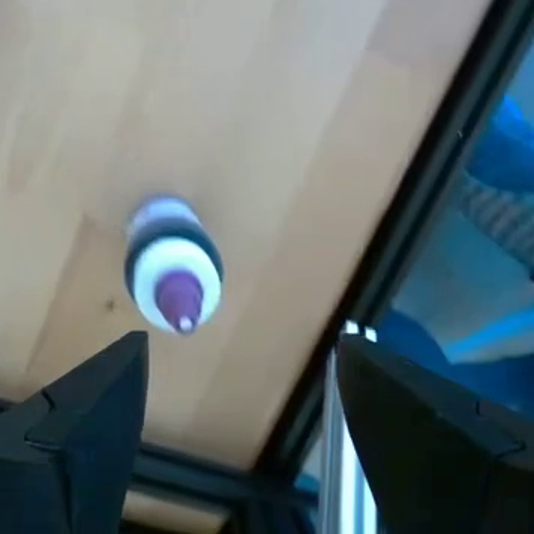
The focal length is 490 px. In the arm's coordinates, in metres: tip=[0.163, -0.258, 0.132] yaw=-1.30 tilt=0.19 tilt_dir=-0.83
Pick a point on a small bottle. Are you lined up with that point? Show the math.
Small bottle: pixel (173, 275)
Where the gripper would land: (208, 296)
Offset right in the image ≈ -0.010 m
Offset up in the image ≈ 0.007 m
Image right, in the arm's axes = (cos(yaw), sin(yaw)) = (cos(-1.30), sin(-1.30)) = (0.267, -0.964)
Image up, in the arm's axes = (-sin(yaw), cos(yaw)) = (0.964, 0.267)
Move = offset right × image right + offset up × image up = -0.010 × (0.267, -0.964) + 0.007 × (0.964, 0.267) = (0.004, 0.012) m
New position = tip + move = (0.163, -0.258) + (0.004, 0.012) = (0.167, -0.246) m
Length of the move = √(0.004² + 0.012²) = 0.013 m
Lined up (within 0.02 m)? 0.013 < 0.02, so yes
